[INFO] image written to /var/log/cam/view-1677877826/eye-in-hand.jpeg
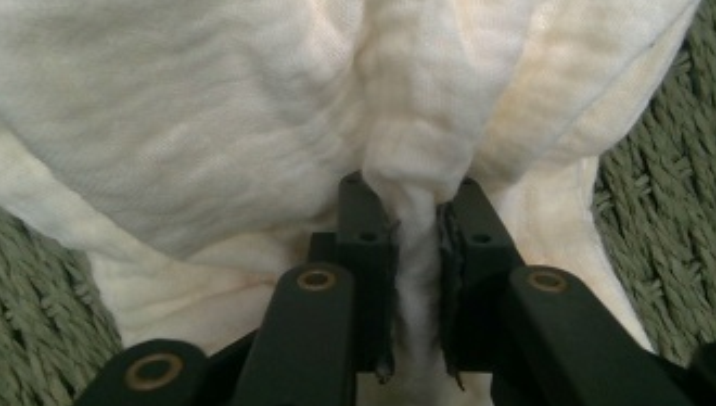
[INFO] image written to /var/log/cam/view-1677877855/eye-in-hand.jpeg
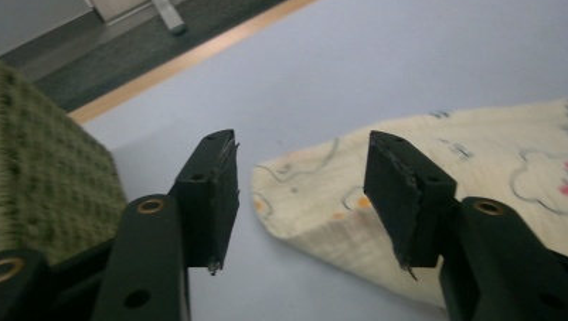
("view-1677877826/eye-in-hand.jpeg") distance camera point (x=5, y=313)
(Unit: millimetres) 112mm
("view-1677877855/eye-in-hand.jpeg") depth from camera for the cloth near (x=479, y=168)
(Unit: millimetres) 222mm
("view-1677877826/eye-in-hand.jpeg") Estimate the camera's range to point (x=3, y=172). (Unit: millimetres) 90mm
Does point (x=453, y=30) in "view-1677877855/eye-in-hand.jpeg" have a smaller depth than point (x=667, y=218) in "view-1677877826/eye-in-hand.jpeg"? no
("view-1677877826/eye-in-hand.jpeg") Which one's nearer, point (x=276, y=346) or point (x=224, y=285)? point (x=276, y=346)
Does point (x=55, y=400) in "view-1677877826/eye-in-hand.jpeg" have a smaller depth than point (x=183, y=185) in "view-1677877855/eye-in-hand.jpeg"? no
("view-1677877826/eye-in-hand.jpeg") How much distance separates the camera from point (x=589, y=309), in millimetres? 67mm
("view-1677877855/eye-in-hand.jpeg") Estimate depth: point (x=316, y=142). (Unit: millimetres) 259mm
